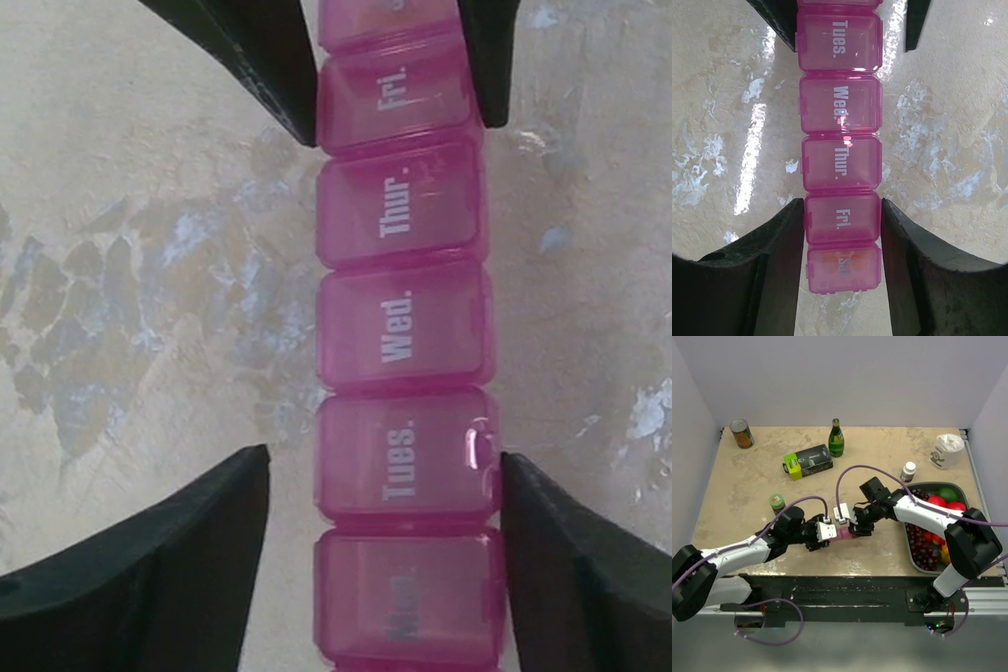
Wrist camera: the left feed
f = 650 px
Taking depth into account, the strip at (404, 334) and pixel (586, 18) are 137 millimetres apart.
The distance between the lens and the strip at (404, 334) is 138 millimetres.
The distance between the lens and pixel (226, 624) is 116 millimetres.
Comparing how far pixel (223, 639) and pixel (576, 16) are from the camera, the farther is pixel (576, 16).
